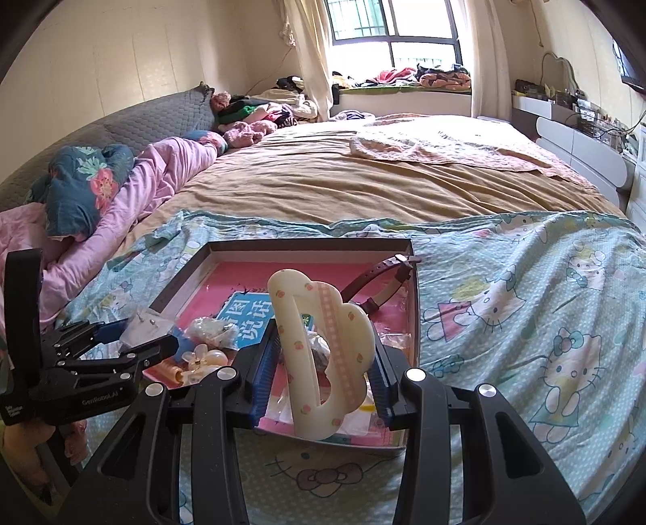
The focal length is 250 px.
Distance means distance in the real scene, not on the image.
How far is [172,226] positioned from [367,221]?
0.461 metres

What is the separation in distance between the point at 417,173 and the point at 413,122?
0.800 m

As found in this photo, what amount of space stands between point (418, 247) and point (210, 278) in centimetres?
29.7

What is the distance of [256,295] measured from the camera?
0.974ft

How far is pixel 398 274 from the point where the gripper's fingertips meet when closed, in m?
0.137

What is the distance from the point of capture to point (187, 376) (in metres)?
0.201

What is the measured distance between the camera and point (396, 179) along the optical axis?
0.497 metres

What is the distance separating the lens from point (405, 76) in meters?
2.053

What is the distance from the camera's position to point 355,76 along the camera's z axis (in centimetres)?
230.0

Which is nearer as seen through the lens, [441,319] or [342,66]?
[441,319]

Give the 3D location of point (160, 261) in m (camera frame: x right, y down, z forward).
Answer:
(-0.330, -0.009, 0.433)

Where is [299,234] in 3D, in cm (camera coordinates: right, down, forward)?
(-3.3, -5.0, 38.9)

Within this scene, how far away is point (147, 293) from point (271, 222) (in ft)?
0.852

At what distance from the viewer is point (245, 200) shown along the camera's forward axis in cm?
57.4

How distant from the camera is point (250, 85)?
2.192 meters

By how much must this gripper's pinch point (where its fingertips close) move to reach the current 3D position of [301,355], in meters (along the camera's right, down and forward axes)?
(-0.008, -0.003, -0.041)

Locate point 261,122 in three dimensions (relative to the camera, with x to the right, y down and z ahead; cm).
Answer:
(-40.3, -97.6, 144.5)

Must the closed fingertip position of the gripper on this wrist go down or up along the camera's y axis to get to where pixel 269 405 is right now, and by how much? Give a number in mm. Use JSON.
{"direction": "down", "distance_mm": 81}

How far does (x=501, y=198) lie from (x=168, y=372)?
0.584m

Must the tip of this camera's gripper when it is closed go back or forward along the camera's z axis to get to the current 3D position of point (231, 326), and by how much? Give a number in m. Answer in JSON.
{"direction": "forward", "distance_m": 0.103}

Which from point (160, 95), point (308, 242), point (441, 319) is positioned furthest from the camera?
point (160, 95)

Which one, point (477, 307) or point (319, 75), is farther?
point (319, 75)

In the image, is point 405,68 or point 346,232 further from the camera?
point 405,68

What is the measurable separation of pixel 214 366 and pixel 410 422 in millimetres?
187

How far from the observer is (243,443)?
16.0 cm

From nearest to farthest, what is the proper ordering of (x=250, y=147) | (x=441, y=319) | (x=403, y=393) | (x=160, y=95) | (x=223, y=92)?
(x=403, y=393) < (x=441, y=319) < (x=250, y=147) < (x=160, y=95) < (x=223, y=92)

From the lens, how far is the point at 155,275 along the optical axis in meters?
0.393
